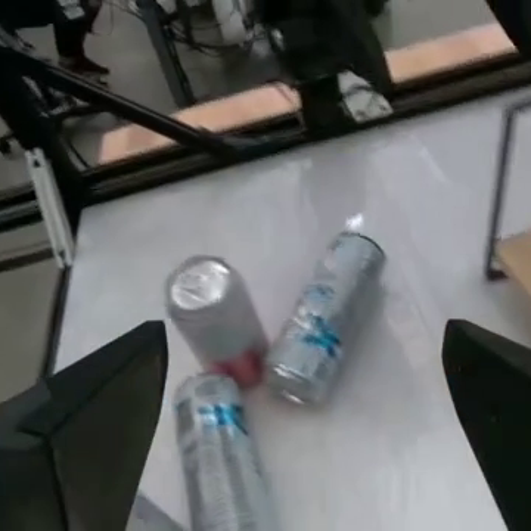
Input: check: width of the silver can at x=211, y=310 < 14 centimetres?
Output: Yes.
